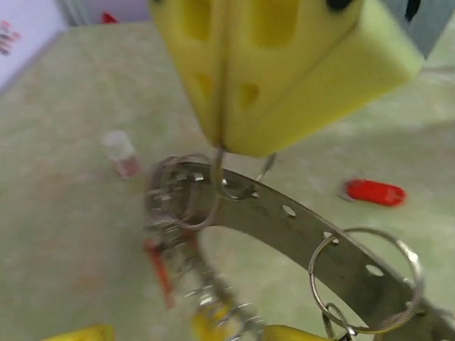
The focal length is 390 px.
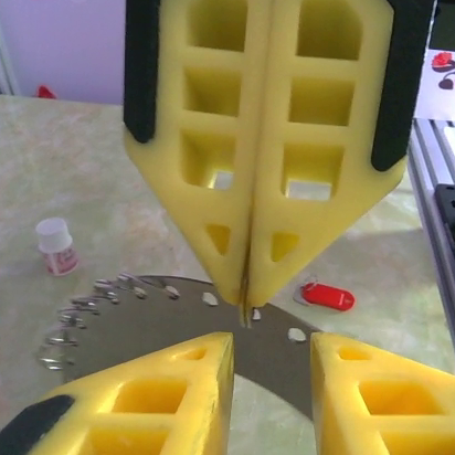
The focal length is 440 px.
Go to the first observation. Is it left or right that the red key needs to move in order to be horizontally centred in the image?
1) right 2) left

2

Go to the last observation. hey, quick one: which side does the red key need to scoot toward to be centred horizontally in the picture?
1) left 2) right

1

